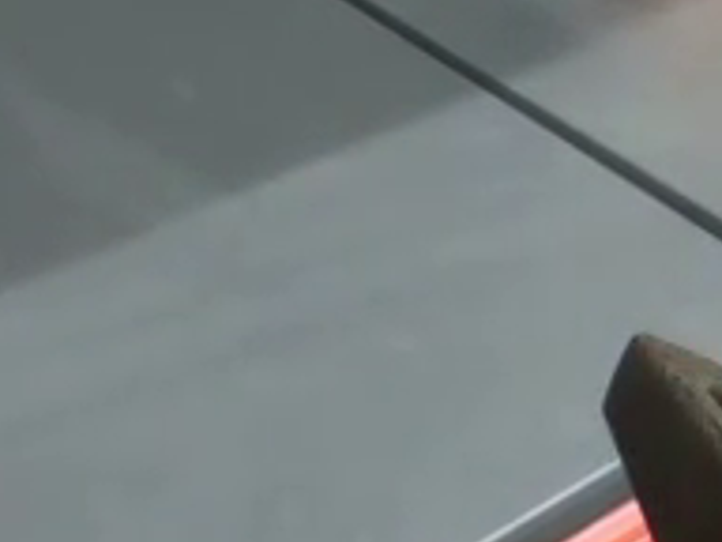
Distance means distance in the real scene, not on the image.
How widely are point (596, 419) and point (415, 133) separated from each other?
10.5 cm

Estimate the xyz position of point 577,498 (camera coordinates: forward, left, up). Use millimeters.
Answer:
(264, -41, -46)

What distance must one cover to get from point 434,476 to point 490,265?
0.07 metres

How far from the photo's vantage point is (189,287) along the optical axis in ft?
0.96

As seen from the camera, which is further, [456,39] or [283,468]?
[456,39]

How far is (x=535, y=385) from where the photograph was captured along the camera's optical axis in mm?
287

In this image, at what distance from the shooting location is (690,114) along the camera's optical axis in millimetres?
380

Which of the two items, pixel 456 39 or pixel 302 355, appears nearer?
pixel 302 355

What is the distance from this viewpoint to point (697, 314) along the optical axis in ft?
1.03

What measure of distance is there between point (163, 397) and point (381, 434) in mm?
46

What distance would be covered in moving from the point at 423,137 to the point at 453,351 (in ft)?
0.27

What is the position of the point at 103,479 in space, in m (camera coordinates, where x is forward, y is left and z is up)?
(0.243, 0.051, -0.041)

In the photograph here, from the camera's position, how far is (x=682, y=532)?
121mm

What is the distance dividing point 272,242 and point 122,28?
0.10m

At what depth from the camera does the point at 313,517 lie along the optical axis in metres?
0.25

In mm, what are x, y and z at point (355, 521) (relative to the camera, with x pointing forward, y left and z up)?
(247, 2, -48)

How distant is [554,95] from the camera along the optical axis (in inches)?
14.89

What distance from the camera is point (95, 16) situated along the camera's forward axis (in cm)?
37.7

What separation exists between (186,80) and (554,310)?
0.12m

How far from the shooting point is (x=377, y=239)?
31.7 centimetres
